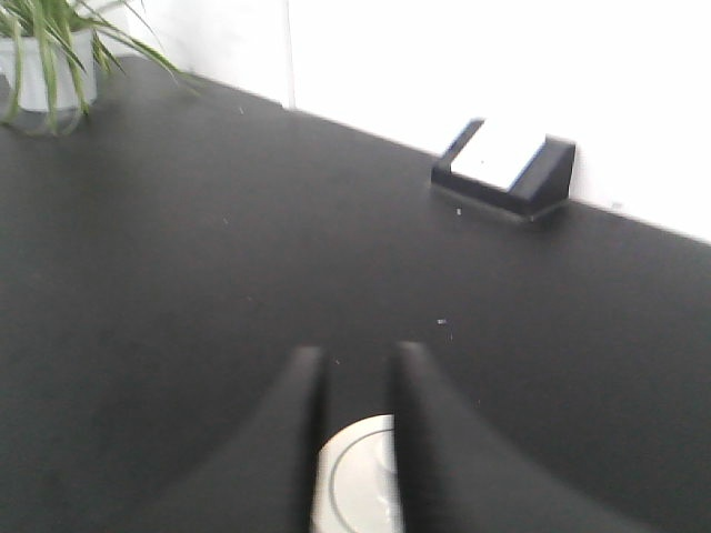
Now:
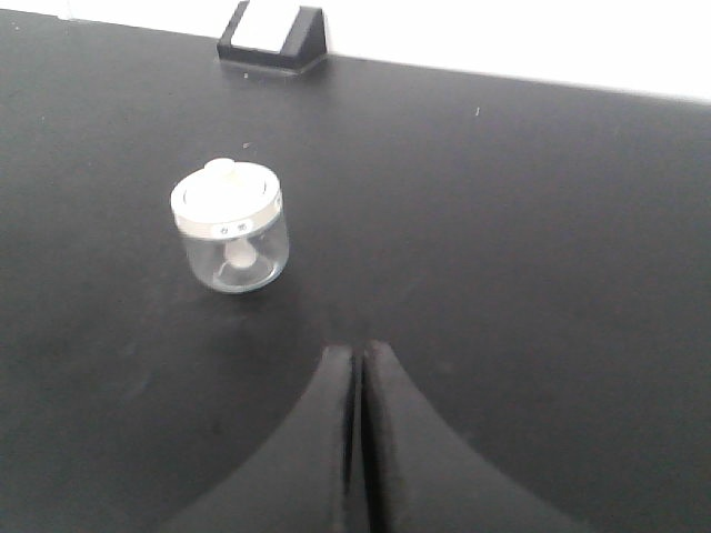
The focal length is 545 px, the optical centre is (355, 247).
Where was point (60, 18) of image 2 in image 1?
[284, 107]
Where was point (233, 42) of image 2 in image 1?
[453, 168]
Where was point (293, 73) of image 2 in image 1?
[520, 219]
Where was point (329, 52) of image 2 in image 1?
[571, 198]
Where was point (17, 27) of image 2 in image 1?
[241, 110]
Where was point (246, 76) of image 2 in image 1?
[458, 212]
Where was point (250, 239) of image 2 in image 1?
out of view
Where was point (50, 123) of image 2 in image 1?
[230, 231]
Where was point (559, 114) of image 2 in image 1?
out of view
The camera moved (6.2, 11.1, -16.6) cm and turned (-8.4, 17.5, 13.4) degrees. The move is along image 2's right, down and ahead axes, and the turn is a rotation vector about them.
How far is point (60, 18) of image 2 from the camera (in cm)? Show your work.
Same point in image 1: (284, 107)
Lens distortion: small
Corrected for the turn = (284, 107) rotated by (8.4, -17.5, -13.4) degrees = (47, 43)
Disparity in y = 43 - 18 = 25 px
Pixels from centre = 43 - 247 = -204 px
Depth = (focal length × move down - pixels from centre × move ahead) / disparity = (545 × 11.1 - (-204) × (-16.6)) / 25 = (6049.5 - 3386.4) / 25 = 2663.1 / 25 = 106.5 cm
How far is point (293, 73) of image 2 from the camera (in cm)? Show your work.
Same point in image 1: (520, 219)
Lens distortion: small
Corrected for the turn = (520, 219) rotated by (8.4, -17.5, -13.4) degrees = (332, 123)
Disparity in y = 123 - 73 = 50 px
Pixels from centre = 123 - 247 = -124 px
Depth = (focal length × move down - pixels from centre × move ahead) / disparity = (545 × 11.1 - (-124) × (-16.6)) / 50 = (6049.5 - 2058.4) / 50 = 3991.1 / 50 = 79.8 cm
